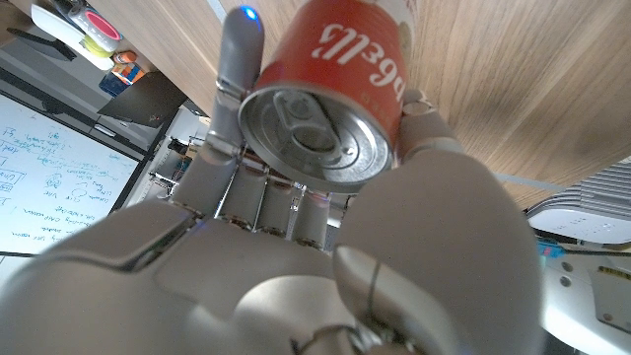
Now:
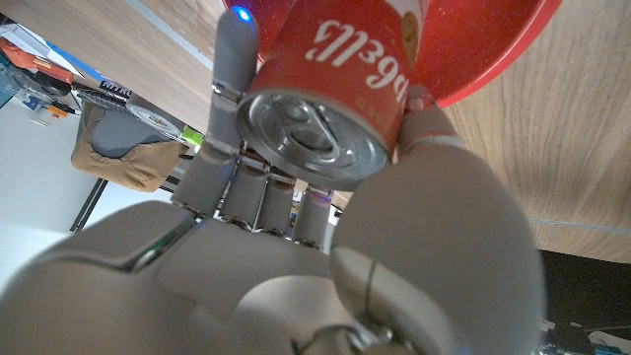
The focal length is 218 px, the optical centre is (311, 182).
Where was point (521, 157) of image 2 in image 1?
[493, 32]
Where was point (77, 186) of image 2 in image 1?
out of view
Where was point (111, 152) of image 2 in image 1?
out of view
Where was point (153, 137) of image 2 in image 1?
out of view
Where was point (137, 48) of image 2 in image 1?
out of view
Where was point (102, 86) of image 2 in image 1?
out of view
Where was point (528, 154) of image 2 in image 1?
[506, 24]
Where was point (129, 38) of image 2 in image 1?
out of view
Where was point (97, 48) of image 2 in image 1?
out of view
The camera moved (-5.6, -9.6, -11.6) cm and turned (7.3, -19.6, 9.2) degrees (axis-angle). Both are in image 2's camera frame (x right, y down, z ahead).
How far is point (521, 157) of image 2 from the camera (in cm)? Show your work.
In image 1: (493, 32)
Lens distortion: small, but non-square pixels can throw off triangulation
Estimated depth ≈ 25.6 cm
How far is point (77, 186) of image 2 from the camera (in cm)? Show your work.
In image 1: out of view, so can't triangulate
Estimated depth ≈ 162.6 cm
